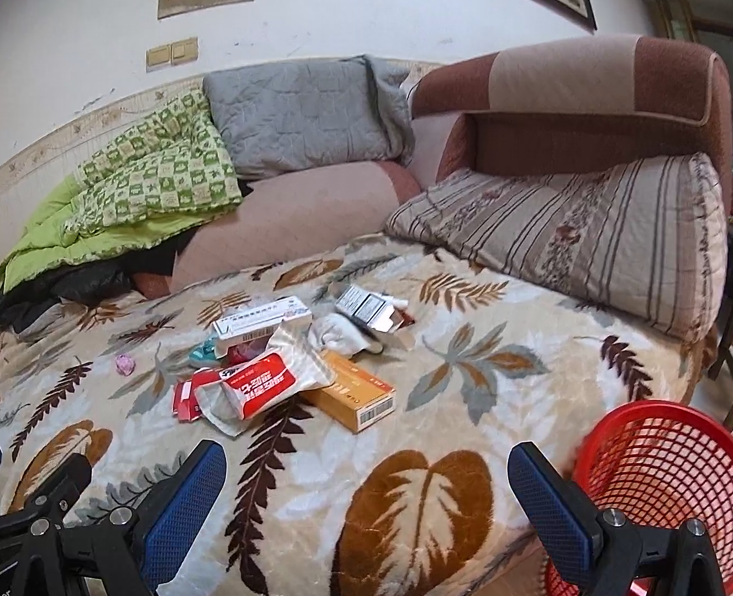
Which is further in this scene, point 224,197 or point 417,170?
point 417,170

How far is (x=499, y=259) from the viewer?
58.3cm

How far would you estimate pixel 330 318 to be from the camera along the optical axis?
15.32 inches

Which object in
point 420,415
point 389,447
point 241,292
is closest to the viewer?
point 389,447

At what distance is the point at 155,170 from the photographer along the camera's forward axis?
666mm

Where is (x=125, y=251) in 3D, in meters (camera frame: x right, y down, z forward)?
(-0.551, -0.127, 0.635)

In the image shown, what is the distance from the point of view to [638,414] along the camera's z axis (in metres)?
0.22

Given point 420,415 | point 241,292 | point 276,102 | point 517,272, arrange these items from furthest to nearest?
point 276,102, point 241,292, point 517,272, point 420,415

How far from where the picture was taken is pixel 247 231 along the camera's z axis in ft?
2.49

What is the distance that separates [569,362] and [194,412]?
0.40 metres

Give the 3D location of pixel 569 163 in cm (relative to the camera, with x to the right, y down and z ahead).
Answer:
(45.9, -32.5, 63.6)

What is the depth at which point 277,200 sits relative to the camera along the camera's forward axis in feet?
2.61

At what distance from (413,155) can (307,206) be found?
1.311 feet

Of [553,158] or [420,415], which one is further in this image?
[553,158]

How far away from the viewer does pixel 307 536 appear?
18.5 cm

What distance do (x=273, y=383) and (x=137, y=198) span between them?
64.0 cm

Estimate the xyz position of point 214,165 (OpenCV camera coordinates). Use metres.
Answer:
(-0.355, -0.324, 0.703)

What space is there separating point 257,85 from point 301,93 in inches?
5.03

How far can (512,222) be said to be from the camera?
2.013 ft

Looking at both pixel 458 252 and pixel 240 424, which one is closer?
pixel 240 424

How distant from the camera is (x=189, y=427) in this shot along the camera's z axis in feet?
0.93

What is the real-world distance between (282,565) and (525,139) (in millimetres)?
934

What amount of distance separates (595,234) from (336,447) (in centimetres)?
49.5
